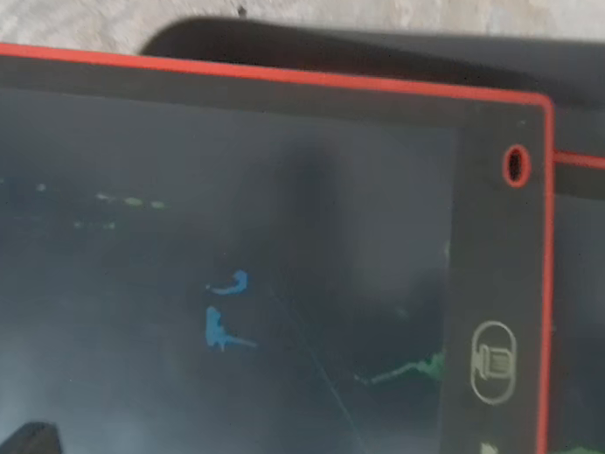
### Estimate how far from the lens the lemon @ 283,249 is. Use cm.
Lemon not found

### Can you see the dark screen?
Yes

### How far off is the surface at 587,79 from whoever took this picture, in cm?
16.9 cm

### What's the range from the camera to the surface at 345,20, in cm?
22.9 cm

